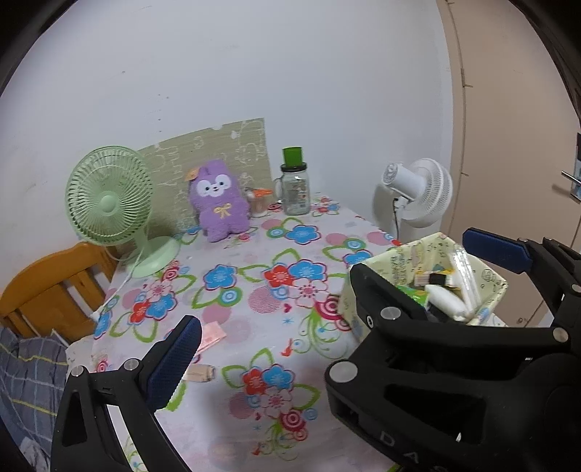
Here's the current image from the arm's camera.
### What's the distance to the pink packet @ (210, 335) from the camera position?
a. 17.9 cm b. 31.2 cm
b.

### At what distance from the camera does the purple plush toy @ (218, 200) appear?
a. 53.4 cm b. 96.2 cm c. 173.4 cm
a.

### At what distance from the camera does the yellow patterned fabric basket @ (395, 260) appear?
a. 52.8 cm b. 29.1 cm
b.

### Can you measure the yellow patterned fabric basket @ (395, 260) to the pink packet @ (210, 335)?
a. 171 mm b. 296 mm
b.

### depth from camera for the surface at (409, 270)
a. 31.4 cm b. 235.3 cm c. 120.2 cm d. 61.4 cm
a.

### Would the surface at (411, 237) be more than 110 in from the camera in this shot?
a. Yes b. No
b.

